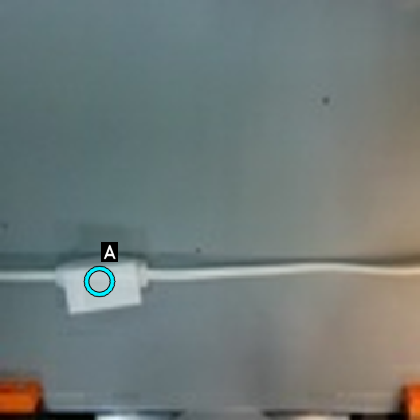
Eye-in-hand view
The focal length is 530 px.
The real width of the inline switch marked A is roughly 3.3 cm.
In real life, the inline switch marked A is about 4.9 cm long.
